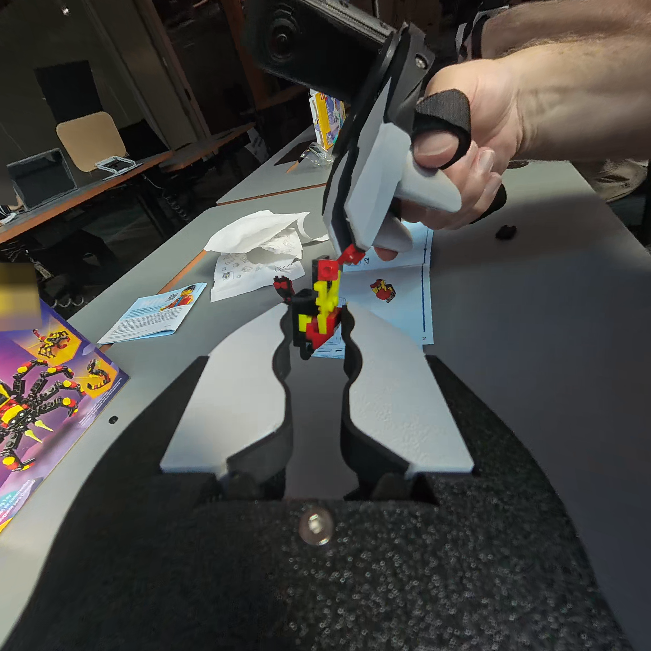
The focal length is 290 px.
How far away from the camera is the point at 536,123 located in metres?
0.203

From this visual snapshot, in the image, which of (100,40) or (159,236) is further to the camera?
(100,40)

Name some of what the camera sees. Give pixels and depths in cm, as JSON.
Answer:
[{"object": "red brick", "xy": [351, 256], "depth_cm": 13.2}, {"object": "open instruction booklet", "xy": [396, 283], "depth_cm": 28.7}, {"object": "grey table", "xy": [534, 354], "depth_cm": 22.0}, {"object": "leaflet", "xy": [157, 313], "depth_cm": 41.0}]

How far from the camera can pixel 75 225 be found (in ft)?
4.812

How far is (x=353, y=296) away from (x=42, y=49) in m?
5.101

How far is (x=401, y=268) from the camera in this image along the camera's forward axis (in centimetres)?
30.2

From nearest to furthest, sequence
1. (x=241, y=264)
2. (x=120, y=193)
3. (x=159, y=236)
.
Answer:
(x=241, y=264) < (x=120, y=193) < (x=159, y=236)

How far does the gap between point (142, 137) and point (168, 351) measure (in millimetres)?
3640

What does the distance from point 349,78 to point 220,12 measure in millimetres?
6619

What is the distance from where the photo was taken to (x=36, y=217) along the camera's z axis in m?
1.280

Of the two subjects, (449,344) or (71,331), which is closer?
(449,344)

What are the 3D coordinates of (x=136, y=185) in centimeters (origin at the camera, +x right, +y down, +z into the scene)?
(-118.9, -87.8, 179.1)

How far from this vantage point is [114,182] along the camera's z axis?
1569mm

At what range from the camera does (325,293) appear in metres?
0.120

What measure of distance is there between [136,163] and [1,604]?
223.5cm

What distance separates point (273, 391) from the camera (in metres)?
0.080

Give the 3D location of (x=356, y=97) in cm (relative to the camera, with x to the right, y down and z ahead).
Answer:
(2.2, -16.1, 20.6)

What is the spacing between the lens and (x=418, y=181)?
14.4 cm
